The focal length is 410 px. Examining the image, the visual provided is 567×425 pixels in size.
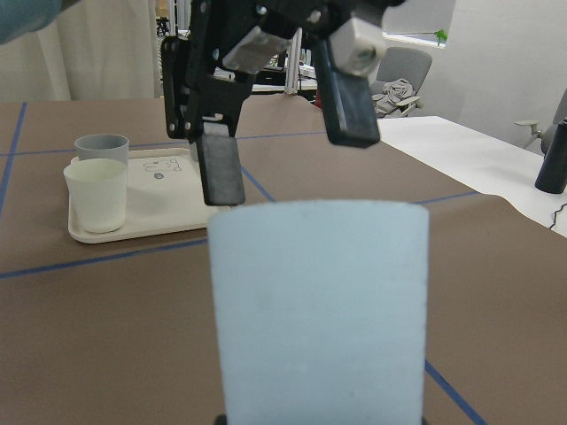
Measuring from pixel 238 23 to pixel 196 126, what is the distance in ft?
0.234

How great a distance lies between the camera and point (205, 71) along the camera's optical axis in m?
0.234

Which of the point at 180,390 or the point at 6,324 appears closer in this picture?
the point at 180,390

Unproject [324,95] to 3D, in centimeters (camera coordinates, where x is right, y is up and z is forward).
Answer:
(1.7, 5.1, 17.8)

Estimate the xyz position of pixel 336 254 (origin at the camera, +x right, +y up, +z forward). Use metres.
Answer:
(0.012, -0.010, 0.096)

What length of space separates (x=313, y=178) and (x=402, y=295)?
0.690m

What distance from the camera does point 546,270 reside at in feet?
1.858

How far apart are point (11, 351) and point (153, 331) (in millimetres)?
126

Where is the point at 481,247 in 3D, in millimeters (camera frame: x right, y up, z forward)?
(292, -54, 608)

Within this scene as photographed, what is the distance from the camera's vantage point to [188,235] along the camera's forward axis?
57.3 cm

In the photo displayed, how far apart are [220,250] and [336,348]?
3.8cm

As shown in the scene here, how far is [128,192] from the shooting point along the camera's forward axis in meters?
0.670

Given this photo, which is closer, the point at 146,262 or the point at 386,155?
the point at 146,262

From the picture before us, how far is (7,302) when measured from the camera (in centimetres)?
43.1

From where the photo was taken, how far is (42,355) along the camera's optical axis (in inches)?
14.75

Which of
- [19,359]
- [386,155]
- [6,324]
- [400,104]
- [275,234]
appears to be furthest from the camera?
[400,104]

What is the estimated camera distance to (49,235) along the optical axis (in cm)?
54.4

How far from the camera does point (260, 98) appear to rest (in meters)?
1.307

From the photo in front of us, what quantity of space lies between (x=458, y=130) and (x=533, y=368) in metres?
1.310

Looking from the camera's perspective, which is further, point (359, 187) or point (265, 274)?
point (359, 187)

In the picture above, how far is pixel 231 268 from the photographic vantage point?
104 mm

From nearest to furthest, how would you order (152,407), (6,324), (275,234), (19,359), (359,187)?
(275,234) < (152,407) < (19,359) < (6,324) < (359,187)

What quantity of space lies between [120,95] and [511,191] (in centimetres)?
149.5
